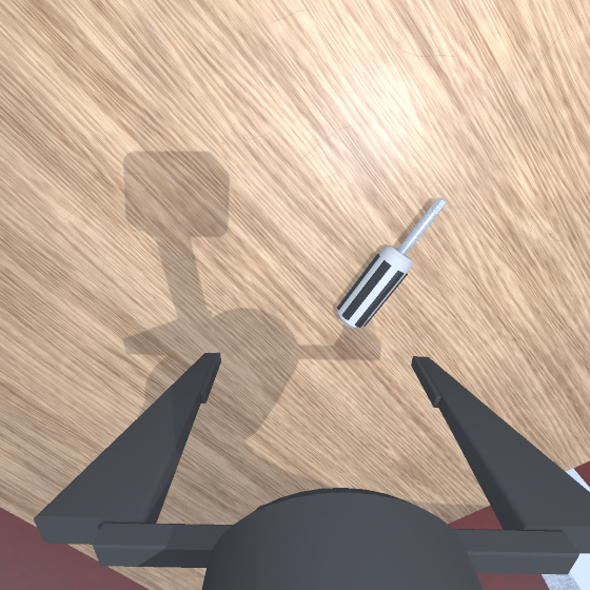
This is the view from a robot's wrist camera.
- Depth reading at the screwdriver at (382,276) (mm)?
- The screwdriver at (382,276) has a depth from the camera of 229 mm.
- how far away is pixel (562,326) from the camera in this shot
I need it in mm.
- Pixel (562,326) appears at a camera distance of 267 mm.
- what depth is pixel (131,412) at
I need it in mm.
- Pixel (131,412) has a depth from the camera of 321 mm.
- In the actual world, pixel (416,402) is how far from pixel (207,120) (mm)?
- The estimated distance from pixel (207,120) to pixel (416,402) is 293 mm.
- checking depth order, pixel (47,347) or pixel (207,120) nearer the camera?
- In the comparison between pixel (47,347) and pixel (207,120), the closer to the camera is pixel (207,120).
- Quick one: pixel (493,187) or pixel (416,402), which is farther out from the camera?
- Checking pixel (416,402) against pixel (493,187), the farther from the camera turns out to be pixel (416,402).
